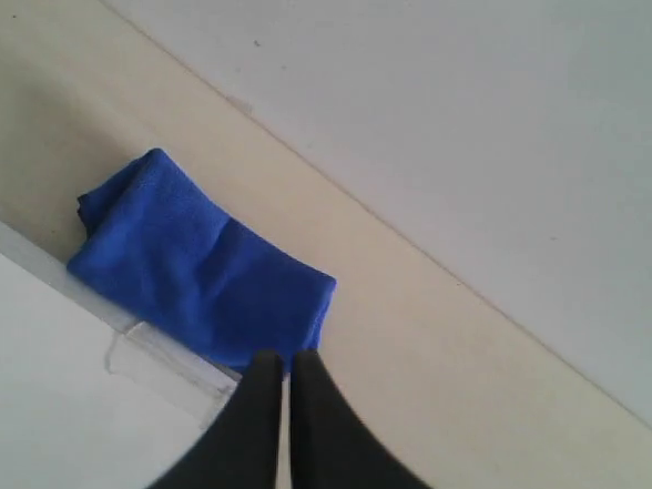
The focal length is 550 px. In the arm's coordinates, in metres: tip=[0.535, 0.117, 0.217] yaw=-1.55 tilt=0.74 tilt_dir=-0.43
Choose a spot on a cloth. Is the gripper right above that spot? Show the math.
Cloth: at (203, 272)
Where the gripper would land: (142, 400)
Offset right in the image ≈ 0.023 m
Offset up in the image ≈ 0.072 m
Image right, in the arm's axes = (cos(yaw), sin(yaw)) = (cos(-1.55), sin(-1.55)) = (0.021, -1.000)
Image up, in the arm's axes = (-sin(yaw), cos(yaw)) = (1.000, 0.021)
Move = offset right × image right + offset up × image up = 0.023 × (0.021, -1.000) + 0.072 × (1.000, 0.021) = (0.072, -0.021) m
Goal = tip + move = (0.535, 0.117) + (0.072, -0.021) = (0.607, 0.096) m
Distance to move = √(0.072² + (-0.021)²) = 0.075 m
Lined up (within 0.02 m)? 0.075 ≥ 0.02, so no
